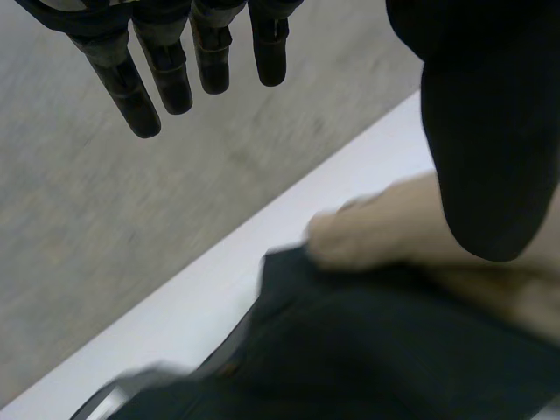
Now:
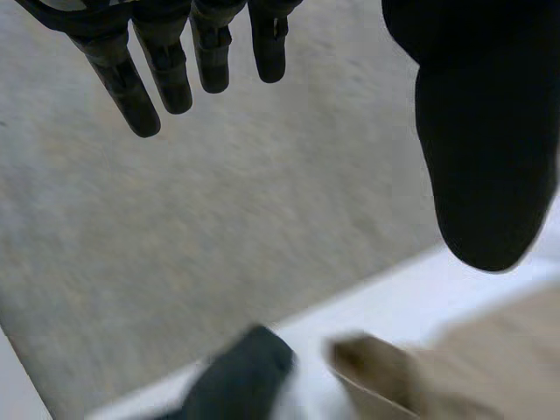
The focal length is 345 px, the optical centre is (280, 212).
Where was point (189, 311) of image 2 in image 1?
[84, 280]
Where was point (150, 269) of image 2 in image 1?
[24, 246]
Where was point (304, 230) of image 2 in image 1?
[189, 172]
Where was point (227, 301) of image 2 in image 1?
[123, 259]
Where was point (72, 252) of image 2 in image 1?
out of view
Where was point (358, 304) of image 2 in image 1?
[254, 231]
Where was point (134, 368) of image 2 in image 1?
[36, 353]
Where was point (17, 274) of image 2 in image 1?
out of view
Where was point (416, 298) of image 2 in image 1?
[303, 211]
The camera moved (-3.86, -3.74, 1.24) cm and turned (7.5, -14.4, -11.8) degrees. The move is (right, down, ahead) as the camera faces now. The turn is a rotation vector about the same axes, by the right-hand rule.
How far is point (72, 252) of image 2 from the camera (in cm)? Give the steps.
Match in image 1: out of view, so can't triangulate
Depth by eye: about 53.4 cm
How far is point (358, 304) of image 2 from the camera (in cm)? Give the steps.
Match in image 1: (254, 231)
Lens distortion: small
With the camera's turn undone = (254, 231) rotated by (-7.5, 14.4, 11.8) degrees = (333, 280)
Shift in x = 333 - 358 = -25 px
Pixels from centre = 333 - 280 = 53 px
Depth = (focal length * move right - pixels from centre * move ahead) / shift = (345 * (-3.86) - 53 * 1.24) / (-25) = (-1331.7 - 65.72) / (-25) = -1397.42 / (-25) = 55.9 cm
